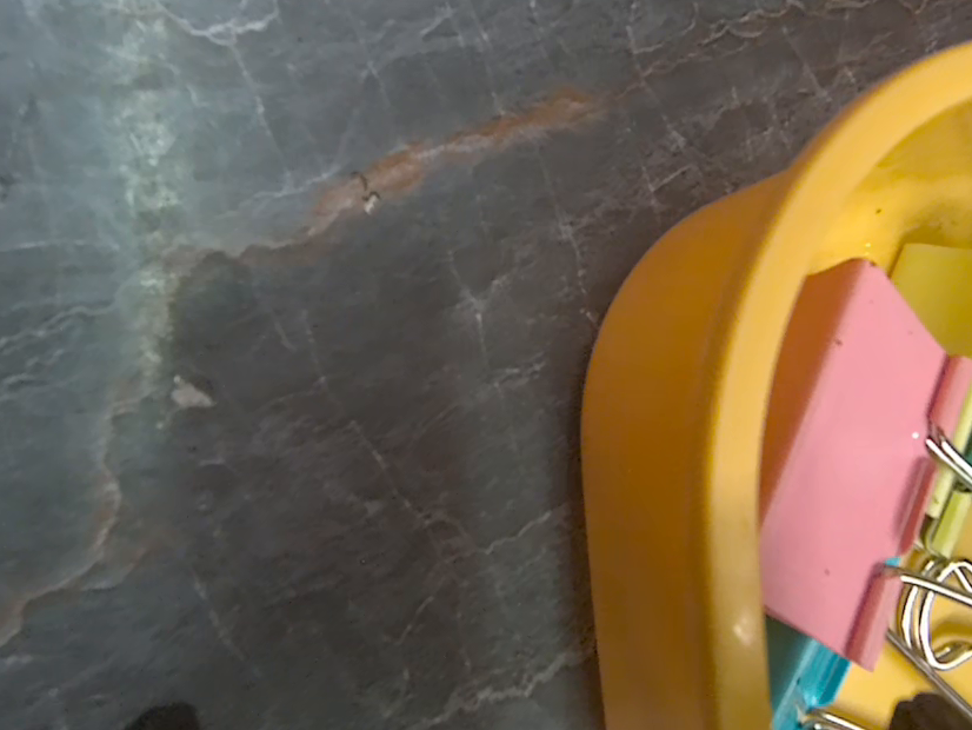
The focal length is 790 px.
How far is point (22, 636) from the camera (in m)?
0.115
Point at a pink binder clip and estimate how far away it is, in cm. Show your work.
Location: (871, 379)
Edge pixels: (789, 624), (900, 293)
Size in pixels = √((900 - 789)² + (624 - 293)²) = 349 px
Actual size ≈ 5.1 cm
Distance = focal length · actual size / size in pixels = 790 · 5.1 / 349 = 11.5 cm
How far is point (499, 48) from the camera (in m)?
0.143
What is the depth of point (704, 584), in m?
0.079
